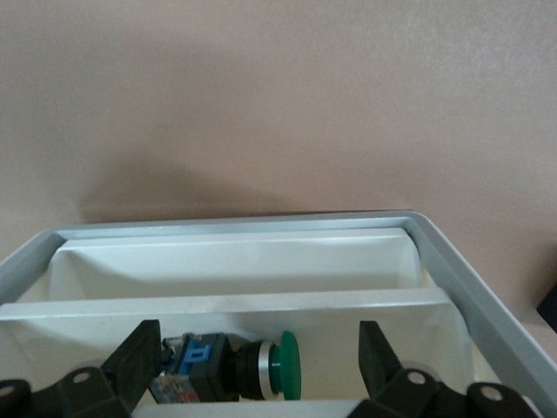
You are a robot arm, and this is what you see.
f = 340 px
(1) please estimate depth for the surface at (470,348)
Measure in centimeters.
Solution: 16.5 centimeters
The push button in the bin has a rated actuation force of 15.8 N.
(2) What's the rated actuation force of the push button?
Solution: 15.8 N
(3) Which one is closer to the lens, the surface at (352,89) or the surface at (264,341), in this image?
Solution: the surface at (264,341)
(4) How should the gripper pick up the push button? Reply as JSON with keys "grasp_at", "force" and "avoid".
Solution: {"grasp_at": "black body", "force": "gentle", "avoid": "pressing the cap or squeezing the terminals"}
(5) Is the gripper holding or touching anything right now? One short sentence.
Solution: The jaws are open on either side of the push button and don't appear to be gripping it.
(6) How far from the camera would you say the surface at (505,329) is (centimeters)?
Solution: 15.0 centimeters
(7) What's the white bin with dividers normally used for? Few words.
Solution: Storing and sorting small parts
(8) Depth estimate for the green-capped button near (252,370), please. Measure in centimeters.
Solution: 17.2 centimeters
